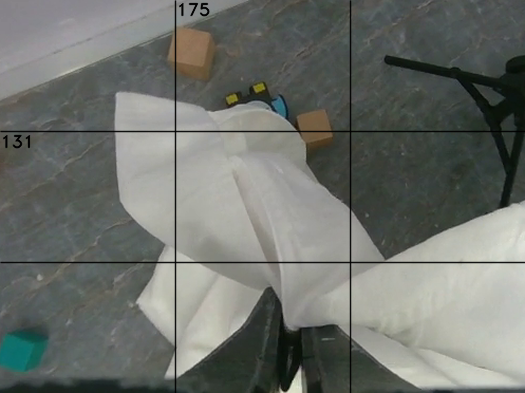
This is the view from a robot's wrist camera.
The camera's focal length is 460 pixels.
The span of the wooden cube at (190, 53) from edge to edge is 3.6cm.
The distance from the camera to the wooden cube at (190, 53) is 36.9cm.
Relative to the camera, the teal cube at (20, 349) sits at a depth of 35.5cm.
